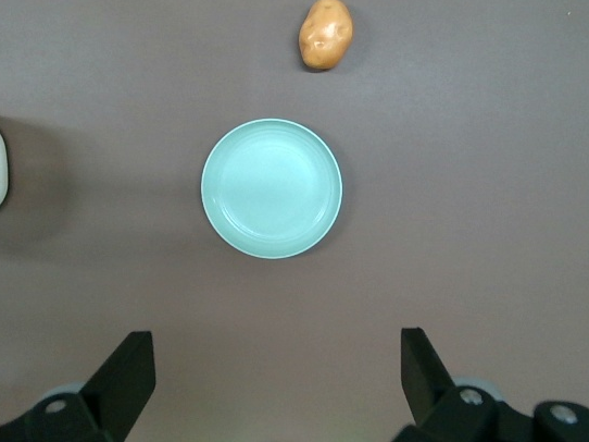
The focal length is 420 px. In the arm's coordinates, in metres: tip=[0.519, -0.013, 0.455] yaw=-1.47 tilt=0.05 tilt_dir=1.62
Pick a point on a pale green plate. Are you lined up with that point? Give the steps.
Pale green plate: at (271, 189)
Where the gripper would land: (317, 179)
Error right in the picture ~ -0.066 m
Error up in the picture ~ -0.013 m
Picture right, in the arm's axes = (cos(yaw), sin(yaw)) = (cos(-1.47), sin(-1.47)) = (0.101, -0.995)
Picture up, in the arm's axes = (-sin(yaw), cos(yaw)) = (0.995, 0.101)
Move = error right * picture right + error up * picture up = -0.066 * (0.101, -0.995) + (-0.013) * (0.995, 0.101) = (-0.020, 0.064) m
Goal = tip + move = (0.519, -0.013) + (-0.020, 0.064) = (0.499, 0.051) m
Distance to move = sqrt((-0.020)**2 + 0.064**2) = 0.067 m
Lined up (within 0.02 m)? 0.067 >= 0.02, so no
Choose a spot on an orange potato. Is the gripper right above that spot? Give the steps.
Orange potato: at (325, 33)
Where the gripper would land: (317, 179)
Error right in the picture ~ 0.014 m
Error up in the picture ~ 0.192 m
Picture right, in the arm's axes = (cos(yaw), sin(yaw)) = (cos(-1.47), sin(-1.47)) = (0.101, -0.995)
Picture up, in the arm's axes = (-sin(yaw), cos(yaw)) = (0.995, 0.101)
Move = error right * picture right + error up * picture up = 0.014 * (0.101, -0.995) + 0.192 * (0.995, 0.101) = (0.192, 0.005) m
Goal = tip + move = (0.519, -0.013) + (0.192, 0.005) = (0.711, -0.008) m
Distance to move = sqrt(0.192**2 + 0.005**2) = 0.192 m
Lined up (within 0.02 m)? 0.192 >= 0.02, so no
